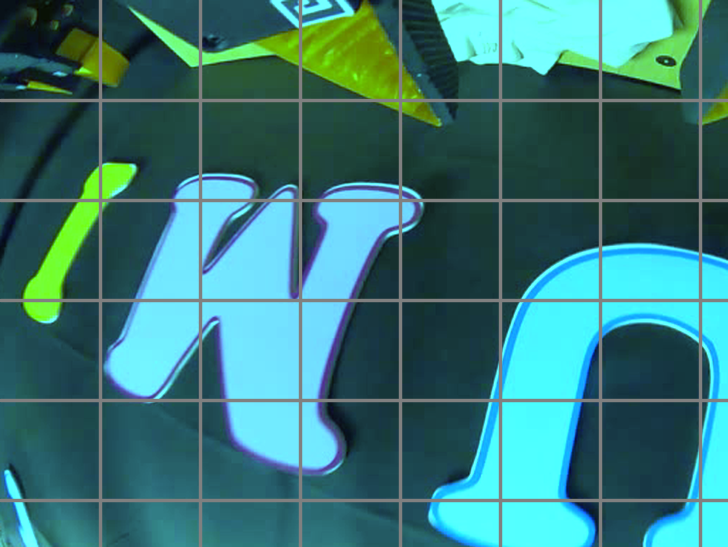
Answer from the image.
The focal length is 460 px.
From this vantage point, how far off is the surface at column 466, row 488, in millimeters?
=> About 311 mm.
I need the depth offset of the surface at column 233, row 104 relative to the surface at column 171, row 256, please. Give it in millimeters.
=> About 89 mm.
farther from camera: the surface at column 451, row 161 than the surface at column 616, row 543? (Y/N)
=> Y.
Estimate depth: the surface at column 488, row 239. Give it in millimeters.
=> About 391 mm.
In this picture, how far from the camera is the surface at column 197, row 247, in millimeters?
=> About 487 mm.
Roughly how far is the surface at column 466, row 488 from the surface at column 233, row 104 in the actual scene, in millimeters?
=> About 590 mm.
